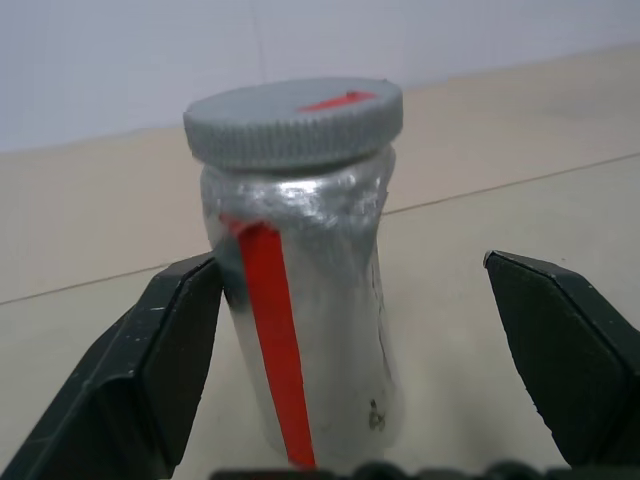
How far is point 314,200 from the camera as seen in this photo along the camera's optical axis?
2.91 inches

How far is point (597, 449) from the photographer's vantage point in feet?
0.211

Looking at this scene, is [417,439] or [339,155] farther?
[417,439]

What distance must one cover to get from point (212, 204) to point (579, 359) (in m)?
0.073

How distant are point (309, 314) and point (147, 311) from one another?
0.116 ft

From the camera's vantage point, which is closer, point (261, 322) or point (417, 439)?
point (261, 322)

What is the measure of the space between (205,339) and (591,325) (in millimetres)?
70

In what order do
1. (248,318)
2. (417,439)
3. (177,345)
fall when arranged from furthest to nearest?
(417,439) > (248,318) > (177,345)

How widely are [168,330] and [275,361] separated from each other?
0.131 ft

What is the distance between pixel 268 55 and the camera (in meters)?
0.621

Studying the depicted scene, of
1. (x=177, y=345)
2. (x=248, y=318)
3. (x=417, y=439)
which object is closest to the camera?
(x=177, y=345)

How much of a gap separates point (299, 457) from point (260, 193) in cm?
8.8

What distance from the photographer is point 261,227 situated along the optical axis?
0.076 m

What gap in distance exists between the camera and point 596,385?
2.49 inches

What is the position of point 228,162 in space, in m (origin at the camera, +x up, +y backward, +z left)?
(0.015, -0.074, 0.017)

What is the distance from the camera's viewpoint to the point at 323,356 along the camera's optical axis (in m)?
0.098

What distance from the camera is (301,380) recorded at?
10.2 centimetres

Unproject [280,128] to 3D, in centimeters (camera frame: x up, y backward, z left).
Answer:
(2.0, -6.8, 0.7)

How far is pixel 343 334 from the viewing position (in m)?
0.099

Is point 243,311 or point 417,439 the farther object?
point 417,439

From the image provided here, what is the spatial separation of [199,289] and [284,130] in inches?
1.36

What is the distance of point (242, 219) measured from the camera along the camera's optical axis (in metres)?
0.077

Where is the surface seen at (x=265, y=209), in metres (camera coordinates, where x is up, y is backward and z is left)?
(0.006, -0.075, 0.010)
